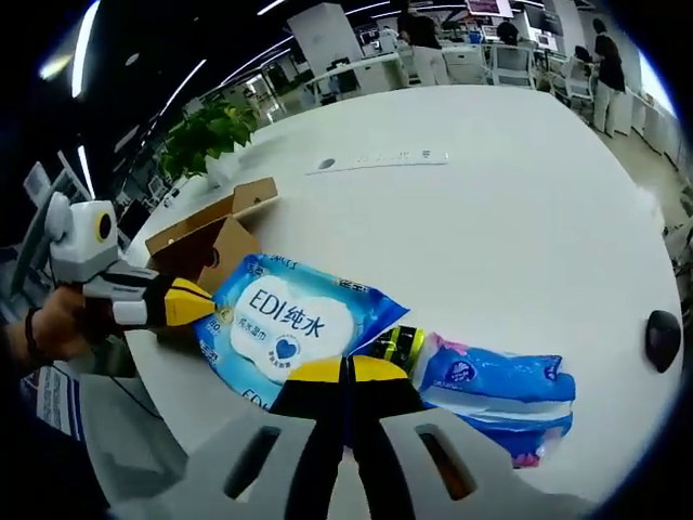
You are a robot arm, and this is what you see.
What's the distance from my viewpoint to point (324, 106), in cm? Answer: About 86.8 cm.
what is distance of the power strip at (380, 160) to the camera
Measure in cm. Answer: About 39.9 cm.
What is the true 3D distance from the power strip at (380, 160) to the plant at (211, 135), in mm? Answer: About 528 mm.
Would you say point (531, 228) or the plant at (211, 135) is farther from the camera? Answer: The plant at (211, 135).
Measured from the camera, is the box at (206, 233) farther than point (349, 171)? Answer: Nope.
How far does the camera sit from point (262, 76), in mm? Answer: About 4169 mm.
